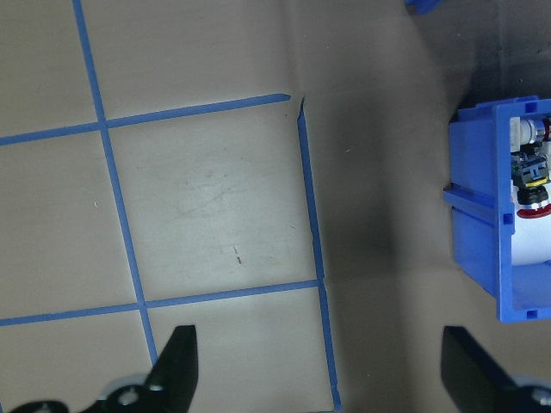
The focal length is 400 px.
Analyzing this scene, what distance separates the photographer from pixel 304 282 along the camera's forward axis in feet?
1.699

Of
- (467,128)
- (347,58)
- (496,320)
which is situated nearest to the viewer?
(467,128)

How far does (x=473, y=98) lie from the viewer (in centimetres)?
46.8

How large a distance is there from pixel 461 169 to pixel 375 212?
11.0cm

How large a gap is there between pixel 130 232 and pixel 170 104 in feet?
0.562

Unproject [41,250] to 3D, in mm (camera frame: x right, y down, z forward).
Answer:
(-311, 58, 521)

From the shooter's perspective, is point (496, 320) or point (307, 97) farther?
point (496, 320)

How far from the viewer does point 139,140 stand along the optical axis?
490mm

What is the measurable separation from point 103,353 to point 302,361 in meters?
0.273

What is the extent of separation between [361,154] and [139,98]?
0.908 feet

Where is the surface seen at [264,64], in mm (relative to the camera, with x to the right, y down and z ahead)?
(-17, -168, 468)

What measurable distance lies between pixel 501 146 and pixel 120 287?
47.0 centimetres

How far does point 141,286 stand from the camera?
1.726ft

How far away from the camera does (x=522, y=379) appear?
533 mm

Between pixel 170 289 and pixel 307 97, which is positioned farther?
pixel 170 289

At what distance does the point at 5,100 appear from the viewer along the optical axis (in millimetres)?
485

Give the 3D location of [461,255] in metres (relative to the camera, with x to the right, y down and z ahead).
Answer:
(0.221, 0.059, 0.483)

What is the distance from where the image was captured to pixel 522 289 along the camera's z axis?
1.395 feet

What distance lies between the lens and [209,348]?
54.0 cm

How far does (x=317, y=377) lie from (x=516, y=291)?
0.274m

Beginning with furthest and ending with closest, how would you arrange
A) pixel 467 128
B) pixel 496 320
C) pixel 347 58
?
pixel 496 320, pixel 347 58, pixel 467 128

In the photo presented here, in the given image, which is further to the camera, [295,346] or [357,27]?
[295,346]

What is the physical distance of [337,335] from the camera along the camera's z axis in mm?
531
